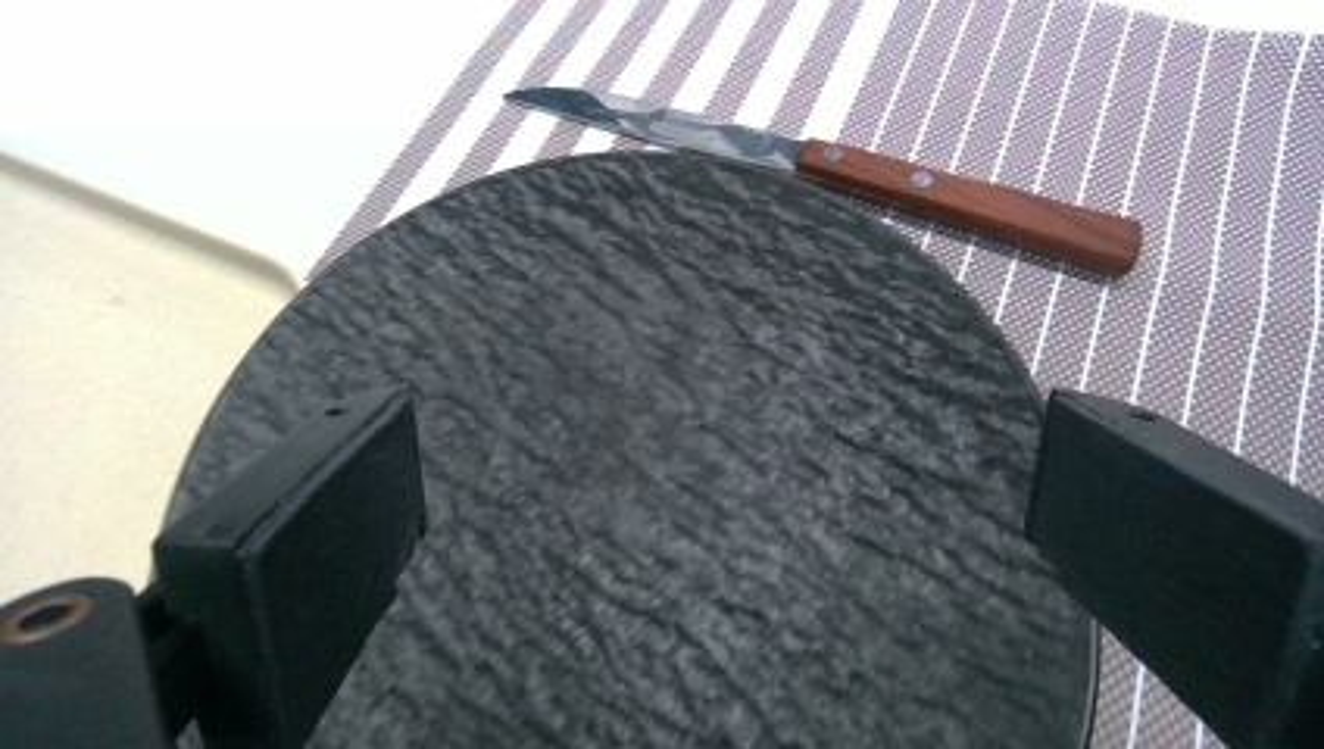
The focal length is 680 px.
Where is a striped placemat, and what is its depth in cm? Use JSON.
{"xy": [1141, 117], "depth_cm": 21.4}
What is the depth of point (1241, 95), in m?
0.215
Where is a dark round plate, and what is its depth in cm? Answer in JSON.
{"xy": [722, 569], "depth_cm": 15.9}
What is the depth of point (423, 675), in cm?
15.3
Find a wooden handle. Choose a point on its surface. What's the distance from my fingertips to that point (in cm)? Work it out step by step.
Where the fingertips would meet: pixel (714, 413), depth ~ 11.2 cm
Wooden handle: pixel (1088, 238), depth ~ 18.7 cm
Forward = object depth - fingertip depth = 18.7 - 11.2 = 7.5 cm
Right of the fingertips ~ 11.0 cm
Down from the fingertips ~ -4.4 cm
Straight-line distance = sqrt(forward**2 + right**2 + down**2) = sqrt(7.5**2 + 11.0**2 + (-4.4)**2) = 14.0 cm
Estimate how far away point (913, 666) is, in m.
0.144
